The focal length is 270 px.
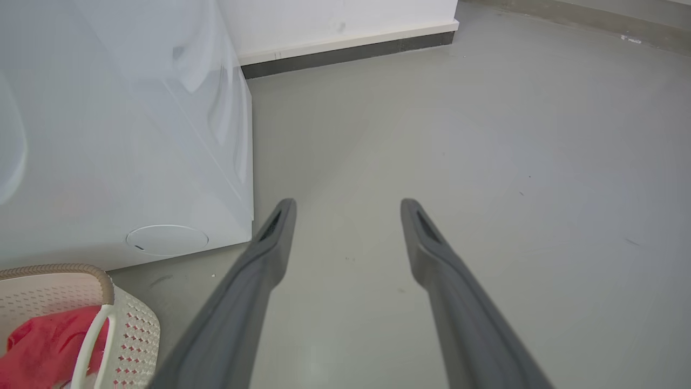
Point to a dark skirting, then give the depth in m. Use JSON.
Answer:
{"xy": [353, 52], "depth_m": 0.854}

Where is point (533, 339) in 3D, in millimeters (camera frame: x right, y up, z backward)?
(288, -226, -398)

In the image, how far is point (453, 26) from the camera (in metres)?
0.849

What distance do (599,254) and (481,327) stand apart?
23.31 inches

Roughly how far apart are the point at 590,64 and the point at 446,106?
1.729ft

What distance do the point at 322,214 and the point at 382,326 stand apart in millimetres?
234

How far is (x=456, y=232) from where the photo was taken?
1.665 feet

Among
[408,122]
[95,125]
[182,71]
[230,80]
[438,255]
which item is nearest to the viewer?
[438,255]

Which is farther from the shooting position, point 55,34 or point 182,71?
point 182,71

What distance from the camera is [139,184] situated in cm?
31.4

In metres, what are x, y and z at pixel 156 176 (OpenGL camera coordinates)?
(-0.223, 0.017, -0.312)

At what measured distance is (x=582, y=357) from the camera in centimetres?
37.9

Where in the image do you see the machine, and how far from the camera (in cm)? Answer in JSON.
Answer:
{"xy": [135, 134], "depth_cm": 26.2}

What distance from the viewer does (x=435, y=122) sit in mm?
687

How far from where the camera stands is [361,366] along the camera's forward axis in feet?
1.289

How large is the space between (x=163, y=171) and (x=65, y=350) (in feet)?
1.002

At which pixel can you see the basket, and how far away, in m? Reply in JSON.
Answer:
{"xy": [64, 269], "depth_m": 0.336}

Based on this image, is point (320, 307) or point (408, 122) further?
point (408, 122)

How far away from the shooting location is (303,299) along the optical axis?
0.452m

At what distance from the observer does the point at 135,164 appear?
0.289 metres
